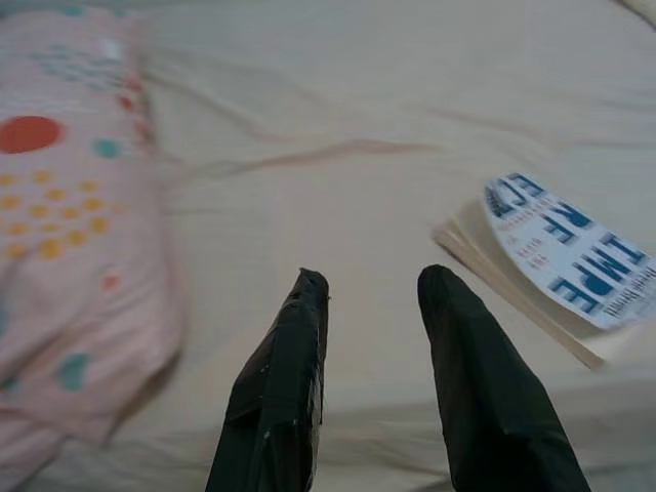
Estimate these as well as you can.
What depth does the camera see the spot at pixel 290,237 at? About 47.8 cm
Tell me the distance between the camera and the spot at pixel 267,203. About 51.1 cm
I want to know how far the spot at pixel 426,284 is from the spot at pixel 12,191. About 37.9 cm
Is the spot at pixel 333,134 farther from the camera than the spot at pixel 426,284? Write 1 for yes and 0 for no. 1
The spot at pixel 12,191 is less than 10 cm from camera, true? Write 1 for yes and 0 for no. 0
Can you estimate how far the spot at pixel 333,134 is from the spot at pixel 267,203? About 14.5 cm
